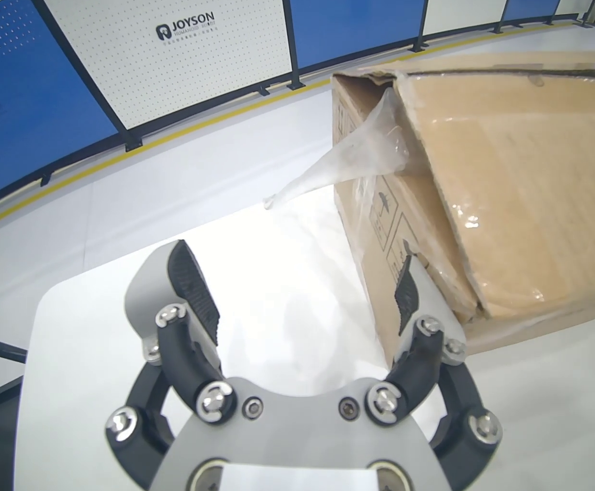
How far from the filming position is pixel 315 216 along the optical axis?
0.324 meters

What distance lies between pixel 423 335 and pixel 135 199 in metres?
1.716

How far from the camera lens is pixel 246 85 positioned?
187.6 cm

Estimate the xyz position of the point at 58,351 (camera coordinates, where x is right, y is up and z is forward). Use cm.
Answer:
(-29.2, -13.0, 26.1)

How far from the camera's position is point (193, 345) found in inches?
3.06

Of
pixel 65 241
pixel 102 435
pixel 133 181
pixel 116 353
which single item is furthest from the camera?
pixel 133 181

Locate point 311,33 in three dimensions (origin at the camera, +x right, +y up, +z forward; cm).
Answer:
(11.2, 174.4, 181.6)

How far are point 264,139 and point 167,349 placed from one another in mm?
1706

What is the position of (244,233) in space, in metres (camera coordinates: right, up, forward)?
(-0.074, 0.016, 0.324)

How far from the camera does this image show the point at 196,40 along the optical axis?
1.536m

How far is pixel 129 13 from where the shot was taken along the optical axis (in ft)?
4.186

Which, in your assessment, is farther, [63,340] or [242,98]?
[242,98]

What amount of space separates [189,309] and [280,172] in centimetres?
135.9

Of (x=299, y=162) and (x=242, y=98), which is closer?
(x=299, y=162)

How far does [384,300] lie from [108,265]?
1.228 ft

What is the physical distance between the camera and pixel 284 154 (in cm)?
145.9

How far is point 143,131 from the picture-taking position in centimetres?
175.8

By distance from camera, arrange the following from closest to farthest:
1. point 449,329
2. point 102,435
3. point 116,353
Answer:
point 449,329, point 102,435, point 116,353

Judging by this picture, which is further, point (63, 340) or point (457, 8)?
point (457, 8)

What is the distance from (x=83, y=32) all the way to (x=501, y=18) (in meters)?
3.997

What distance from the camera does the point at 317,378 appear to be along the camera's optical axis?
21.4 cm

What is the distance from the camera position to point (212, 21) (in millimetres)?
1504

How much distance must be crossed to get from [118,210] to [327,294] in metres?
1.599
